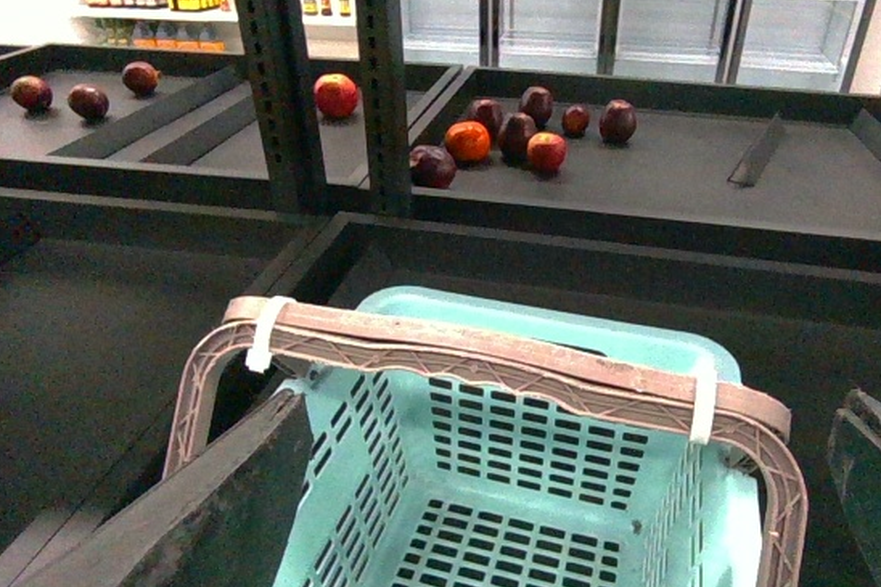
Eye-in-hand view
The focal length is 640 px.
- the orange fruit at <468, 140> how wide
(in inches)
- 3.6in
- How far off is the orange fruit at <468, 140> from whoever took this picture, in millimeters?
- 1258mm
